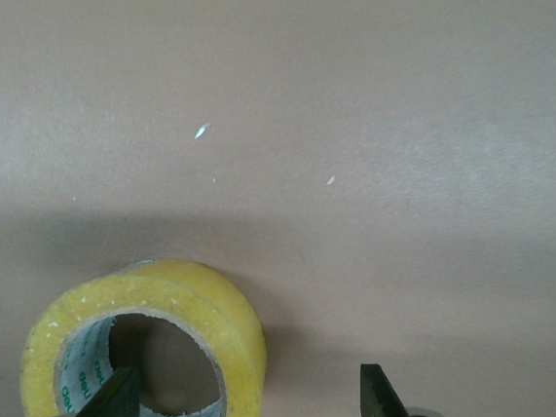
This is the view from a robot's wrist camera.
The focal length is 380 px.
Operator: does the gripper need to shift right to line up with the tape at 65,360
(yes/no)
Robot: No
